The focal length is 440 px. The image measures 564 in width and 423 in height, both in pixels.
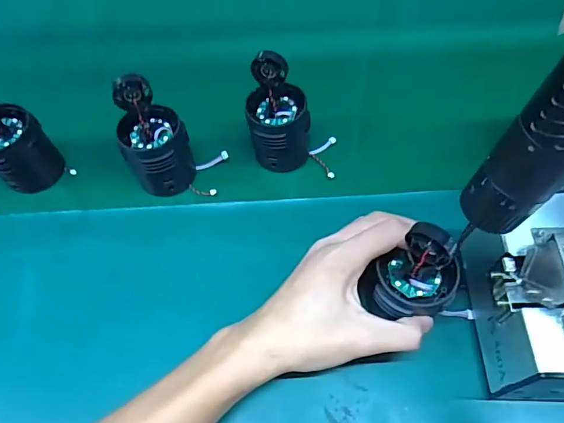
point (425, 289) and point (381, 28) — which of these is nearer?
point (425, 289)

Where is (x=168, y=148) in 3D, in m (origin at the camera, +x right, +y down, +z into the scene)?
(-0.097, -0.054, 0.375)

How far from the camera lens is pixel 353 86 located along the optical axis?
0.89 meters

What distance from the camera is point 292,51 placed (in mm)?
880

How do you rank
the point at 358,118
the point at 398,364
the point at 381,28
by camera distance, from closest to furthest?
the point at 398,364, the point at 381,28, the point at 358,118

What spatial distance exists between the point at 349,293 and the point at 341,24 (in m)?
0.69

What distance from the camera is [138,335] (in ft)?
1.13

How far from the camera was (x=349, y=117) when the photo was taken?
0.92 metres

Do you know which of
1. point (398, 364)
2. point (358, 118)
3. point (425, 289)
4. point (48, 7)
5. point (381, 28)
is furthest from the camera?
point (48, 7)

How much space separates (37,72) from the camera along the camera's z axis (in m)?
1.21

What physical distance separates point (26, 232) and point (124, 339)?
13.2 centimetres

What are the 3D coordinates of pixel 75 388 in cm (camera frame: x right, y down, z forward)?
(-15.1, 12.9, 32.0)

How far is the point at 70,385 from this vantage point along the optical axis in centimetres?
32.1

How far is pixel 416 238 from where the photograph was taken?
259 millimetres

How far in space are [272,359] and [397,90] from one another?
707 millimetres

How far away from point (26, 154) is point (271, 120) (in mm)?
214

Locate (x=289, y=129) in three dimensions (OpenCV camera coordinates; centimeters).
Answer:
(0.7, -7.2, 38.5)

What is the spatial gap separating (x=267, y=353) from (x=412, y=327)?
9.5cm

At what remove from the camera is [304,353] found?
0.927 feet

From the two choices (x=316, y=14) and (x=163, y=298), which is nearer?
(x=163, y=298)

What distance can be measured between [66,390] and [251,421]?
0.14 metres

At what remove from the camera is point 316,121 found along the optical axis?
937mm

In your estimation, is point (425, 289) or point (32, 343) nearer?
point (425, 289)
